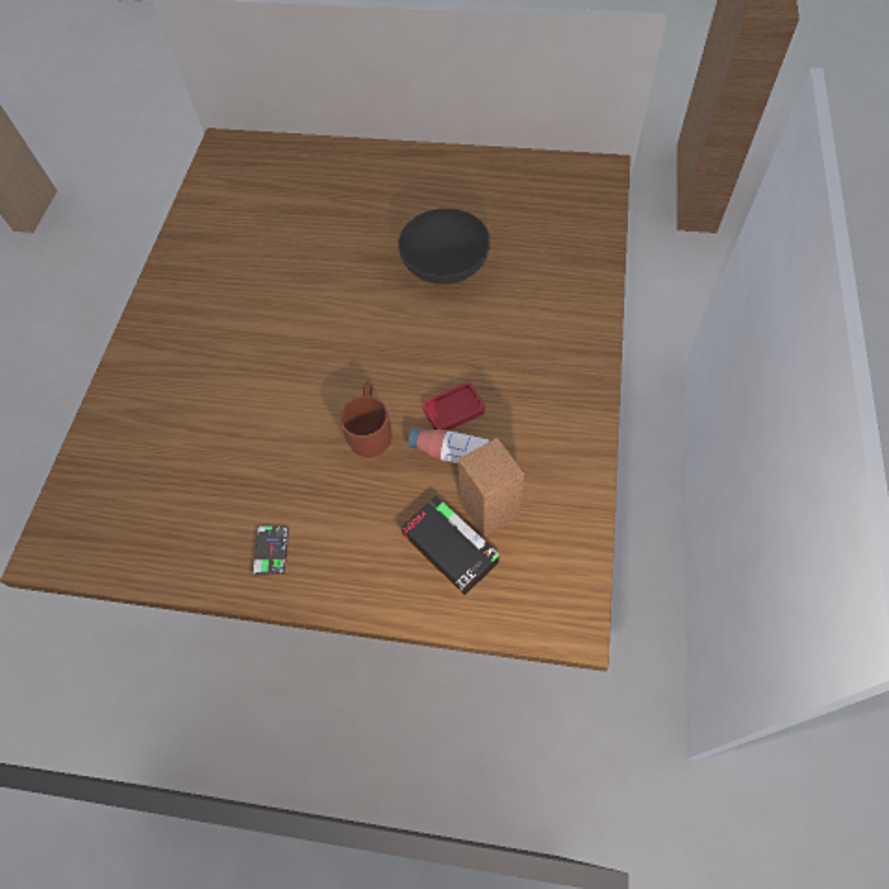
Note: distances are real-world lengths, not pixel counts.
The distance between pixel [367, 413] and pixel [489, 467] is 27.3cm.
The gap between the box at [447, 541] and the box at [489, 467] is 1.2cm.
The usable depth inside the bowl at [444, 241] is 5.4cm.
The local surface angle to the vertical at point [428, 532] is 90 deg.
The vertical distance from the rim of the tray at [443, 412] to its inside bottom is 0.9cm.
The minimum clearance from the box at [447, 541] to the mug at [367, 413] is 12.0cm.
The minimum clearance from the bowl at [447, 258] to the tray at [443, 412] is 18.7cm.
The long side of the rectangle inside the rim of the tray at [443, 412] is 7.6cm.
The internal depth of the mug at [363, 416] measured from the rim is 6.2cm.
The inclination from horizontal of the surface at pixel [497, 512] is 90 deg.
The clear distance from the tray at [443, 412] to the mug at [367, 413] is 5.9cm.
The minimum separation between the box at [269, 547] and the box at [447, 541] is 16.6cm.
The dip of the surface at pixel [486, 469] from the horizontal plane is 0 deg.
